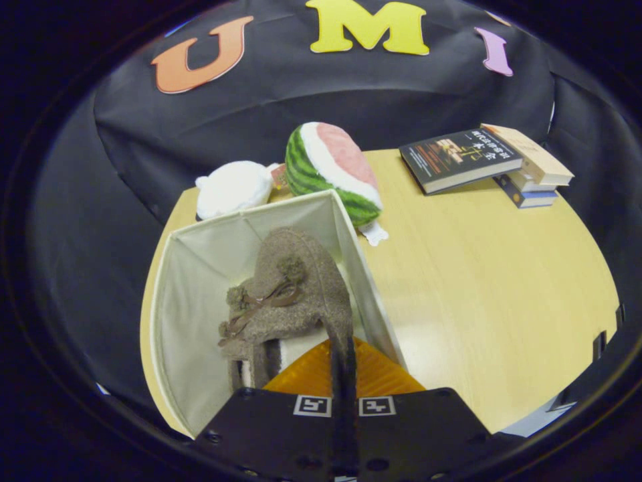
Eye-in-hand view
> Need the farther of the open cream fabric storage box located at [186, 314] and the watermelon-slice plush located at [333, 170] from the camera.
the watermelon-slice plush
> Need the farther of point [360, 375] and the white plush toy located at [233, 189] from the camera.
the white plush toy located at [233, 189]
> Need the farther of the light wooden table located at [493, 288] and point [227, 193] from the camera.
point [227, 193]
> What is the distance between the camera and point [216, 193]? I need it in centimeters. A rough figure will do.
36 cm
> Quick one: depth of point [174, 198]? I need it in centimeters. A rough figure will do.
68 cm
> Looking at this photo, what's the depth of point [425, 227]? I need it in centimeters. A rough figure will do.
35 cm
